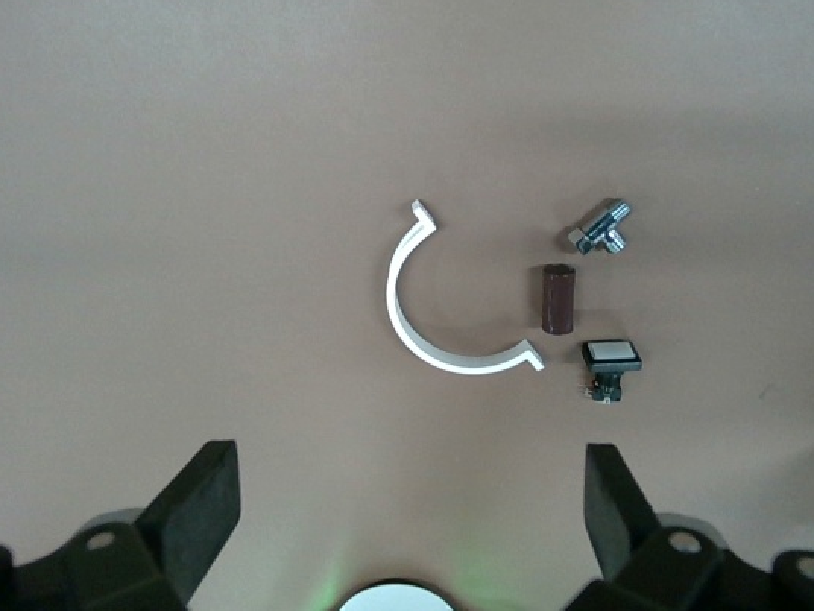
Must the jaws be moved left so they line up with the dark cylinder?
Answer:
no
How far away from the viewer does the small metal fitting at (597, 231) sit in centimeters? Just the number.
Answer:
52.6
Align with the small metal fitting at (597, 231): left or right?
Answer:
right
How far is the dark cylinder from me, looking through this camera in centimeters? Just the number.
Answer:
53.3
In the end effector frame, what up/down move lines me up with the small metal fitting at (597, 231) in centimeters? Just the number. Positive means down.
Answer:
-5.0
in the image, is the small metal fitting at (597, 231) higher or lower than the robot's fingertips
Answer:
higher
